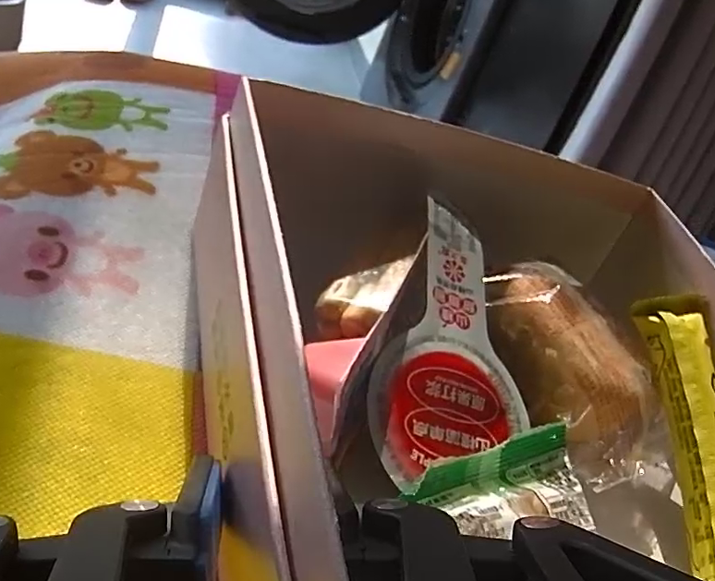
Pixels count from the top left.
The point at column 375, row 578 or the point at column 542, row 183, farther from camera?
point at column 542, row 183
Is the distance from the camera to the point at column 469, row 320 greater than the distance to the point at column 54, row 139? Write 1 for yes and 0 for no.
0
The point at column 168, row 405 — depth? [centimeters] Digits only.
19.3
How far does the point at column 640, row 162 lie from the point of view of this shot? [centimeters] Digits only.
85.0
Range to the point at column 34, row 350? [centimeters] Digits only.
18.7
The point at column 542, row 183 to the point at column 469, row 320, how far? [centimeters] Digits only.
9.3
